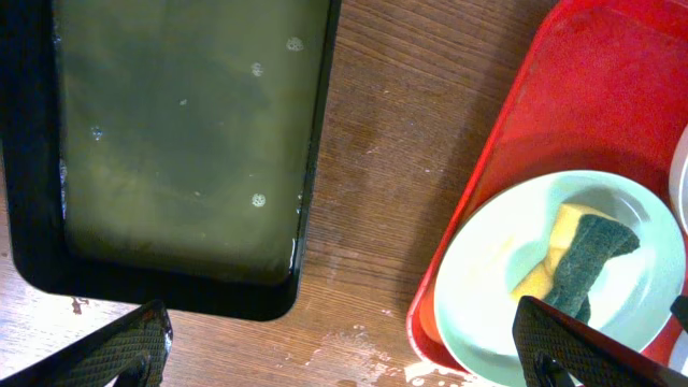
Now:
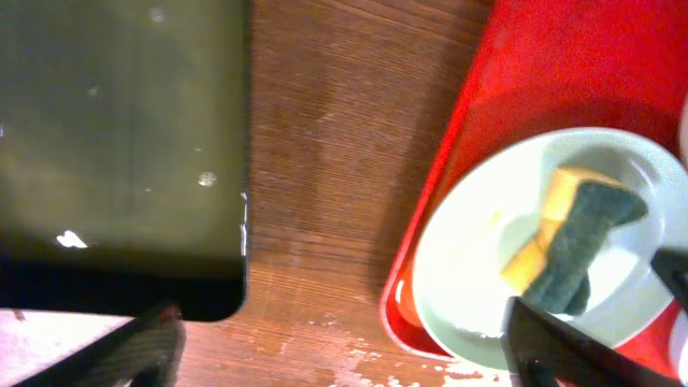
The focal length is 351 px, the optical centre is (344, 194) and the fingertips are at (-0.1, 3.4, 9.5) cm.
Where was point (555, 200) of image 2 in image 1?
[560, 231]
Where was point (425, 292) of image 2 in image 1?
[446, 308]
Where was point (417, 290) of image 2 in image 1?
[438, 307]
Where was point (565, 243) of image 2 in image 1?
[569, 268]
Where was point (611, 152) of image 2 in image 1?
[608, 193]
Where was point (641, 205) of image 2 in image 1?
[634, 239]
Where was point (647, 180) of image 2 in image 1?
[639, 218]
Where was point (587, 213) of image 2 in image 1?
[588, 242]
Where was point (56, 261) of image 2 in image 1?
[122, 260]
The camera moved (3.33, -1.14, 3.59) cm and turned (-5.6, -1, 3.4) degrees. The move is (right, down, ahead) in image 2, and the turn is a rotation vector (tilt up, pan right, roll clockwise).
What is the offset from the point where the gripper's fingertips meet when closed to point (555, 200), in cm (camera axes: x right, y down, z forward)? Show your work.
Same point in image 1: (560, 231)
Lens distortion: small
Corrected for the turn = (560, 231) rotated by (5.6, 1, -3.4) degrees = (569, 184)
Parallax in y = 184 - 200 = -16 px
Pixels from centre = 184 - 194 = -10 px
Depth = (focal length · move down - pixels from centre · move ahead) / parallax = (351 · (-1.14) - (-10) · 3.59) / (-16) = (-400.14 - (-35.9)) / (-16) = -364.24 / (-16) = 22.8 cm
Right of the camera ≈ 13.9 cm
Down from the camera ≈ 0.4 cm
Offset = (right, down, depth) - fingertips = (13.9, 0.4, 22.8) - (-0.1, 3.4, 9.5) = (14.0, -3.0, 13.3) cm
Would the fingertips close on that exact spot? no
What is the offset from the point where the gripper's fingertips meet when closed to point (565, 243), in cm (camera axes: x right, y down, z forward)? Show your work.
Same point in image 1: (569, 268)
Lens distortion: small
Corrected for the turn = (569, 268) rotated by (5.6, 1, -3.4) degrees = (578, 220)
Parallax in y = 220 - 243 = -23 px
Pixels from centre = 220 - 194 = 26 px
Depth = (focal length · move down - pixels from centre · move ahead) / parallax = (351 · (-1.14) - 26 · 3.59) / (-23) = (-400.14 - 93.34) / (-23) = -493.48 / (-23) = 21.5 cm
Right of the camera = (x - centre x) · depth / focal length = (565 - 344) · 21.5 / 351 = 13.5 cm
Down from the camera = (y - centre y) · depth / focal length = (243 - 194) · 21.5 / 351 = 3.0 cm
Offset = (right, down, depth) - fingertips = (13.5, 3.0, 21.5) - (-0.1, 3.4, 9.5) = (13.6, -0.4, 12.0) cm
Would the fingertips close on that exact spot? no
